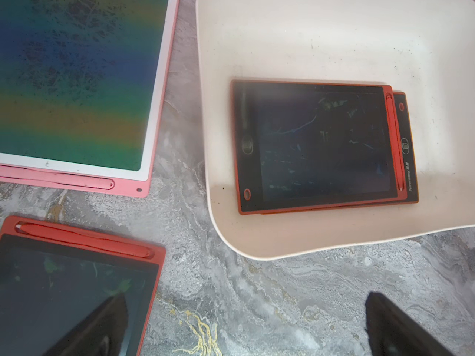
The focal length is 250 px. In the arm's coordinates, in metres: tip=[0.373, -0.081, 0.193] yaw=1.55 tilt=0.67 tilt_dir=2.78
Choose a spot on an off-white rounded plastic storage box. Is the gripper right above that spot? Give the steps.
Off-white rounded plastic storage box: at (287, 24)
Going straight down, the gripper lands at: (202, 242)
Offset right in the image ≈ 0.095 m
Offset up in the image ≈ 0.243 m
Image right, in the arm's axes = (cos(yaw), sin(yaw)) = (cos(1.55), sin(1.55)) = (0.021, 1.000)
Image up, in the arm's axes = (-sin(yaw), cos(yaw)) = (-1.000, 0.021)
Move = offset right · image right + offset up · image up = 0.095 · (0.021, 1.000) + 0.243 · (-1.000, 0.021) = (-0.241, 0.100) m
New position = tip + move = (0.373, -0.081) + (-0.241, 0.100) = (0.132, 0.019) m
Length of the move = √((-0.241)² + 0.100²) = 0.261 m
Lined up (within 0.02 m)? 0.261 ≥ 0.02, so no
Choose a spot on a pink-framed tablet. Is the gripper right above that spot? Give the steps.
Pink-framed tablet: at (47, 110)
Going straight down, the gripper lands at: (202, 242)
Offset right in the image ≈ -0.154 m
Offset up in the image ≈ 0.122 m
Image right, in the arm's axes = (cos(yaw), sin(yaw)) = (cos(1.55), sin(1.55)) = (0.021, 1.000)
Image up, in the arm's axes = (-sin(yaw), cos(yaw)) = (-1.000, 0.021)
Move = offset right · image right + offset up · image up = -0.154 · (0.021, 1.000) + 0.122 · (-1.000, 0.021) = (-0.125, -0.151) m
New position = tip + move = (0.373, -0.081) + (-0.125, -0.151) = (0.248, -0.232) m
Length of the move = √((-0.125)² + (-0.151)²) = 0.196 m
Lined up (within 0.02 m)? 0.196 ≥ 0.02, so no
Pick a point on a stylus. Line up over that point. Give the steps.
Stylus: at (32, 229)
Going straight down, the gripper lands at: (202, 242)
Offset right in the image ≈ -0.155 m
Offset up in the image ≈ 0.016 m
Image right, in the arm's axes = (cos(yaw), sin(yaw)) = (cos(1.55), sin(1.55)) = (0.021, 1.000)
Image up, in the arm's axes = (-sin(yaw), cos(yaw)) = (-1.000, 0.021)
Move = offset right · image right + offset up · image up = -0.155 · (0.021, 1.000) + 0.016 · (-1.000, 0.021) = (-0.019, -0.155) m
New position = tip + move = (0.373, -0.081) + (-0.019, -0.155) = (0.354, -0.236) m
Length of the move = √((-0.019)² + (-0.155)²) = 0.156 m
Lined up to begin with (within 0.02 m)? 0.156 ≥ 0.02, so no
